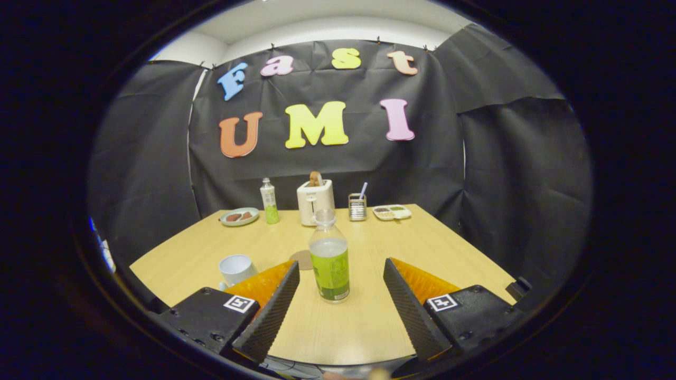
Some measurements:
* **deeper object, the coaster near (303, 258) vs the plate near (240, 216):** the plate
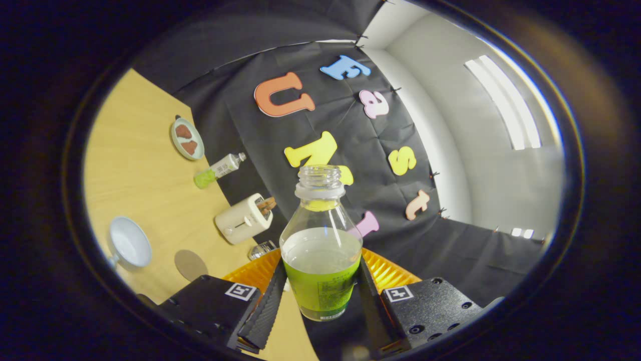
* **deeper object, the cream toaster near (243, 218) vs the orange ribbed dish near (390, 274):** the cream toaster
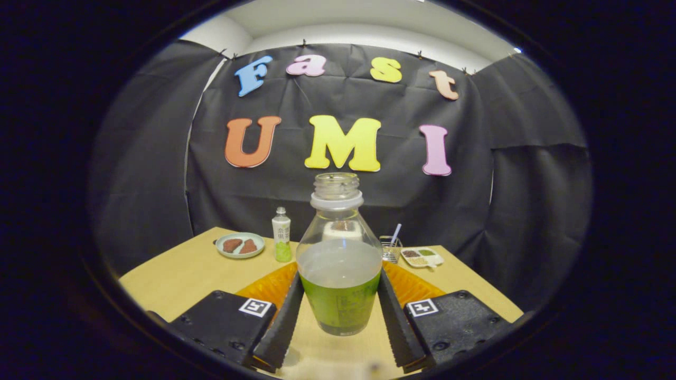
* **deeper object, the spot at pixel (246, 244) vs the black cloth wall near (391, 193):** the black cloth wall near (391, 193)
